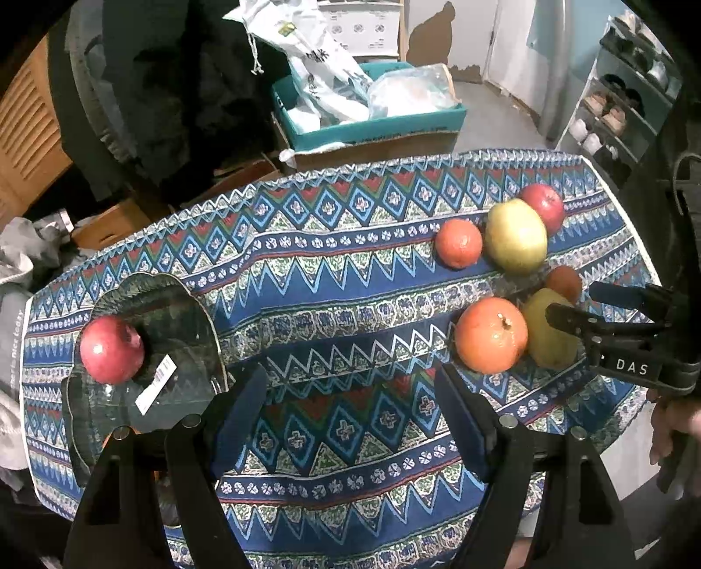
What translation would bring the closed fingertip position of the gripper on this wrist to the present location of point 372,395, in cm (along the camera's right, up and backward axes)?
(1.8, -4.2, -6.4)

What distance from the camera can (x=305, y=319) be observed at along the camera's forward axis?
0.692 feet

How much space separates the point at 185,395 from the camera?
0.21 m

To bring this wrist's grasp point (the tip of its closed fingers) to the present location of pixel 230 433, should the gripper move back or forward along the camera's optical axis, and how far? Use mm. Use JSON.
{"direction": "back", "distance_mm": 57}

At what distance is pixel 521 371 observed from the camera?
20.9cm

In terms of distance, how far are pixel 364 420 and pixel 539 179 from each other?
39.9 centimetres

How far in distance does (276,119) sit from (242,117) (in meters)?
0.08

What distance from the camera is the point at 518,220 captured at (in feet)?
0.70

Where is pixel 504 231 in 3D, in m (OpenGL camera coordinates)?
(0.149, 0.061, -0.221)

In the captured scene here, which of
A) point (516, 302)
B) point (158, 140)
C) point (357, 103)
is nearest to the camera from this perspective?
point (516, 302)

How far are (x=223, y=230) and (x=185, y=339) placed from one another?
125 millimetres

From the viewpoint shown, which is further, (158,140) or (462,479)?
(158,140)

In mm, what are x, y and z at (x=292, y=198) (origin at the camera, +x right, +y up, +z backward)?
(-57, 98, -254)

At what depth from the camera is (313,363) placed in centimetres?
19.4

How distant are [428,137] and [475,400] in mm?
507

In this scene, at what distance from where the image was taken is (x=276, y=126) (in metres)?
0.45

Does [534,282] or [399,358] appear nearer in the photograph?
[399,358]

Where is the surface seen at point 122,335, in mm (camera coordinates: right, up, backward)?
(-213, -38, -184)

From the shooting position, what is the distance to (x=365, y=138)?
40.3 cm

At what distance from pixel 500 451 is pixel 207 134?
656 mm

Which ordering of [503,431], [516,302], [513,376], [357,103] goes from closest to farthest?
[503,431]
[513,376]
[516,302]
[357,103]

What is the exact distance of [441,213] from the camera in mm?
276

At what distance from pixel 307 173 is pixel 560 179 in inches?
15.34

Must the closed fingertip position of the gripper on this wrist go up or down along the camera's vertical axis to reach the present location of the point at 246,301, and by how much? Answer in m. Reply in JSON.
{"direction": "up", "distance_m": 0.029}

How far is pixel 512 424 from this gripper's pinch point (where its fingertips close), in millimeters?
83

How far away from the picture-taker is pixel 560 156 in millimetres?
308

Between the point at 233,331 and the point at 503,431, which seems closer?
the point at 503,431
